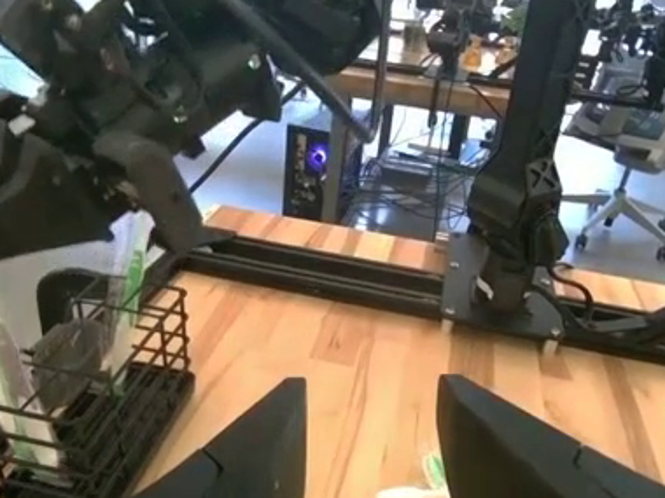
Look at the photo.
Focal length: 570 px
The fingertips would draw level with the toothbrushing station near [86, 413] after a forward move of 0.263 m.
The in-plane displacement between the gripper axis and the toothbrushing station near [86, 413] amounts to 0.187 m to the left and 0.173 m down.
